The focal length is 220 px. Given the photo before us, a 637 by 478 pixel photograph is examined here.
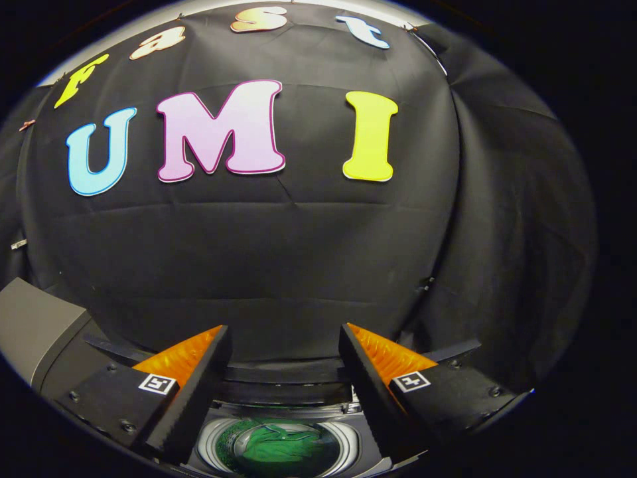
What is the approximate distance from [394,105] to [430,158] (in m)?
0.23

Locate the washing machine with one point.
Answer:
[281, 441]

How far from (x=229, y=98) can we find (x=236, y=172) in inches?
9.65

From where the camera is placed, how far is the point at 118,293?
51.5 centimetres

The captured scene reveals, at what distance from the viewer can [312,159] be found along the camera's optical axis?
1.760 feet

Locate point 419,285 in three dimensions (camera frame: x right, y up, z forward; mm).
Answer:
(413, -208, 798)

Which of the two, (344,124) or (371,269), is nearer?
(344,124)

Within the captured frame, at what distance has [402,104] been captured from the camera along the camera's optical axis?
0.52 m

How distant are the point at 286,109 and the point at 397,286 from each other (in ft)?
2.46

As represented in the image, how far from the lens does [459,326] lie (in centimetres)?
62.7

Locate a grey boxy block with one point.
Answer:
[30, 325]

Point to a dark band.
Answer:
[281, 373]

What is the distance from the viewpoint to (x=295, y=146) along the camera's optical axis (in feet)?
1.68

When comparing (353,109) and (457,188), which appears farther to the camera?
(457,188)

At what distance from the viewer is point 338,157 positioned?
551 mm

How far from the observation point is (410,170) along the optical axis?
613 millimetres

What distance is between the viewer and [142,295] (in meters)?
0.55

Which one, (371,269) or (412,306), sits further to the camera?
(412,306)

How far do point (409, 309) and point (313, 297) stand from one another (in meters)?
0.46

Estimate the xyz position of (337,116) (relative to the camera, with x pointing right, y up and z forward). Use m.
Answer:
(0.065, 0.381, 0.504)
